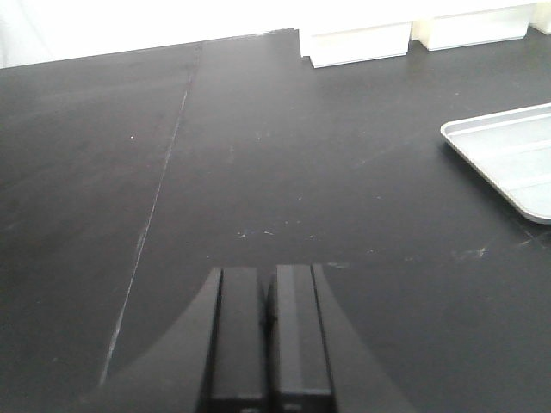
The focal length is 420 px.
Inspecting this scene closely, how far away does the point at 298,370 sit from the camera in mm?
74

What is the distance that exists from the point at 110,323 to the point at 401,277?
0.621ft

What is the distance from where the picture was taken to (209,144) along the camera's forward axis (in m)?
0.451

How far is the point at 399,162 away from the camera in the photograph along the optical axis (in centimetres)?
37.7

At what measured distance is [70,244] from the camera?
344 millimetres

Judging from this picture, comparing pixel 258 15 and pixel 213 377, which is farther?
pixel 258 15

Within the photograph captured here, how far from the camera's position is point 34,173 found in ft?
1.471

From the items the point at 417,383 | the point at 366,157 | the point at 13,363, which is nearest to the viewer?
the point at 417,383

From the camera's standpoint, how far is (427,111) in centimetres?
44.3

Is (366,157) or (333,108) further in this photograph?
(333,108)

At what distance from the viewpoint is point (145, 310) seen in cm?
27.9

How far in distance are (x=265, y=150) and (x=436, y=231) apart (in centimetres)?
18.6

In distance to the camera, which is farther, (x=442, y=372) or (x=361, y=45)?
(x=361, y=45)

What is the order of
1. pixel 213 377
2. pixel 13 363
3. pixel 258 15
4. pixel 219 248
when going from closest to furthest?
pixel 213 377, pixel 13 363, pixel 219 248, pixel 258 15

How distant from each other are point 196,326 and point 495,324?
0.708ft

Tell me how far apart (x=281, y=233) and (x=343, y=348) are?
0.242 meters

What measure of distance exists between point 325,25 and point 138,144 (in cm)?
27.4

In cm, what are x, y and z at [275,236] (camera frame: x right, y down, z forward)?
(0.8, 3.6, 32.0)

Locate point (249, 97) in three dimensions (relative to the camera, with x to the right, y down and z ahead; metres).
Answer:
(-0.021, -0.115, 0.535)

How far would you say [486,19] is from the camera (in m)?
0.542

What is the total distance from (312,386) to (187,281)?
0.235m

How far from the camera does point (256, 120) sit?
0.480 m

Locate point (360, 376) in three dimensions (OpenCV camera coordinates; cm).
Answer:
(1.6, 3.1, 7.1)
